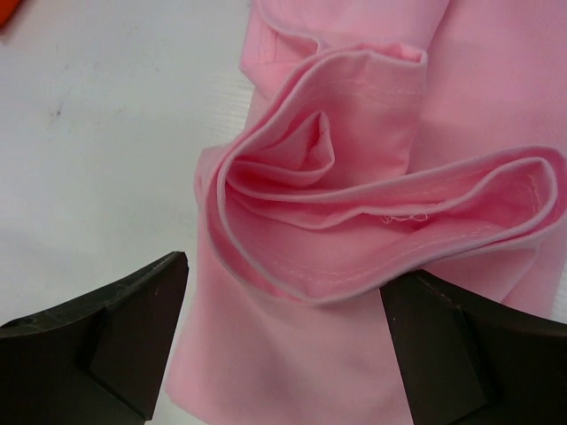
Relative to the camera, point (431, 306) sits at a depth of 0.09 m.
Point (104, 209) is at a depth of 0.24 m.
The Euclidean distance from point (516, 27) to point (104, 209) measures 0.26 m.
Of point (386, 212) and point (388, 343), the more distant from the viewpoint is point (388, 343).
